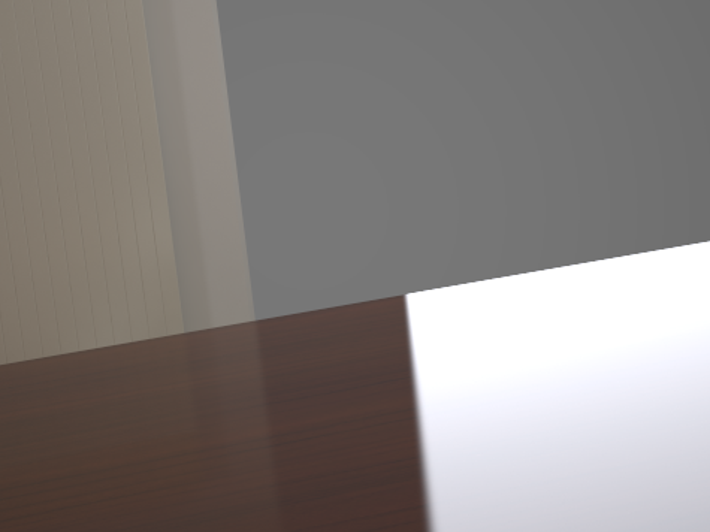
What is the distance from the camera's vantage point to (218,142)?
3.89 m

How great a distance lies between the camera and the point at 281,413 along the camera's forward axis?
45.0 inches

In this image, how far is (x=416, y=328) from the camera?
1333 mm

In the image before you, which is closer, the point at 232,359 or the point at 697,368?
the point at 697,368

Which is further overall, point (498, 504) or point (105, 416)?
point (105, 416)

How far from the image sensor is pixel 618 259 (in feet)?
4.91

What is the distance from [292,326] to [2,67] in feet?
8.20

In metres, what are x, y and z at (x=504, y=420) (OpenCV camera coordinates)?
(0.12, 0.12, 1.08)

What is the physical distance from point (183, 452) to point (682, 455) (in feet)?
1.26

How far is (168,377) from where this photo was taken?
127 centimetres

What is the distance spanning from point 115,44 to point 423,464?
2.88m

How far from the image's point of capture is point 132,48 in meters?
3.70

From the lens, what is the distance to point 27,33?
3.62 metres

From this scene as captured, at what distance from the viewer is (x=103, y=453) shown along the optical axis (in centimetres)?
110

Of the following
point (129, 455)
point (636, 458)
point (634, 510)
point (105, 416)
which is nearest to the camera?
point (634, 510)

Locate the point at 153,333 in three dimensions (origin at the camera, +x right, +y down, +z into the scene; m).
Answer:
(-0.59, 0.19, 3.90)

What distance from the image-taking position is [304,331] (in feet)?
4.48

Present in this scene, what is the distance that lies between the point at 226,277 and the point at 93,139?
587 mm

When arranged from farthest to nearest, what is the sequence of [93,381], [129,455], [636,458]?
[93,381]
[129,455]
[636,458]

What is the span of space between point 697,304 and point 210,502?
559mm

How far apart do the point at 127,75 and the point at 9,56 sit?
1.09 ft

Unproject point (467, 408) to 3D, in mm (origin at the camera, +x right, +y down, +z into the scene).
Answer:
(90, 113, 1109)

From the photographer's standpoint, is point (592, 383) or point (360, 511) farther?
point (592, 383)
